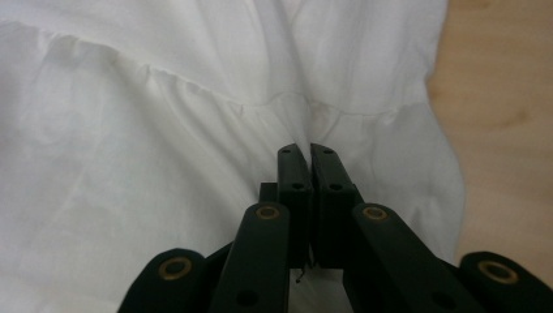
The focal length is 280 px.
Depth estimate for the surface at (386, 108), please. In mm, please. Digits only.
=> 112
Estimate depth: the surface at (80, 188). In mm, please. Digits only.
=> 123
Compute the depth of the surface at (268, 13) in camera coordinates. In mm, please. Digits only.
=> 148
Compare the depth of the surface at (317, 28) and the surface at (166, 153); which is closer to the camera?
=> surface at (166, 153)
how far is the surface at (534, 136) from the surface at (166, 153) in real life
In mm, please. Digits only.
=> 147
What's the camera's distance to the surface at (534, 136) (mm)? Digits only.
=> 108
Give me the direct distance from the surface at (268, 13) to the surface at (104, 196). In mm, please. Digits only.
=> 118
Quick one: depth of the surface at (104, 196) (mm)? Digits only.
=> 118
